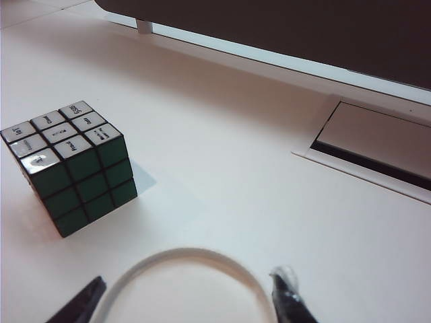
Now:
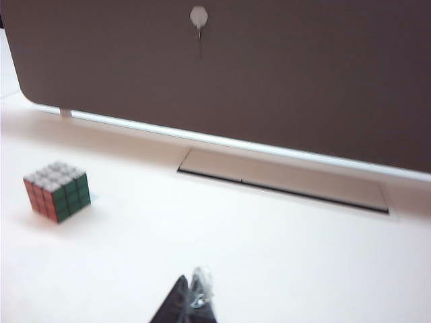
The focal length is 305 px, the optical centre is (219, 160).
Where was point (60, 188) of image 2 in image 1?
[57, 163]
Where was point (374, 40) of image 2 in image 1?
out of view
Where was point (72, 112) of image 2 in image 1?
[153, 26]
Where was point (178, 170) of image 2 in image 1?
[314, 145]
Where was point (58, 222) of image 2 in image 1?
[61, 234]
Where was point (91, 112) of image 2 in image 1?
[177, 24]
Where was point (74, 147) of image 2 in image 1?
[142, 78]
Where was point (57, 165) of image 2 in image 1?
[75, 109]
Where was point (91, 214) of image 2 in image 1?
[131, 223]
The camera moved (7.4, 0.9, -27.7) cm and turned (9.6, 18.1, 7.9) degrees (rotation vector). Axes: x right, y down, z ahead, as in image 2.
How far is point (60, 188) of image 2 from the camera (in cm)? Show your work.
Match in image 1: (57, 163)
Lens distortion: small
Without the rotation = (57, 163) rotated by (-9.6, -18.1, -7.9) degrees = (-98, 260)
Shift in x = -98 - 60 = -158 px
Pixels from centre = -98 - 219 = -317 px
Depth = (focal length * move right - pixels from centre * move ahead) / shift = (305 * 7.4 - (-317) * (-27.7)) / (-158) = (2257 - 8780.9) / (-158) = -6523.9 / (-158) = 41.3 cm
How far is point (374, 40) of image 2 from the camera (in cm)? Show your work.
Match in image 1: out of view, so can't triangulate
Estimated depth ~ 49.4 cm
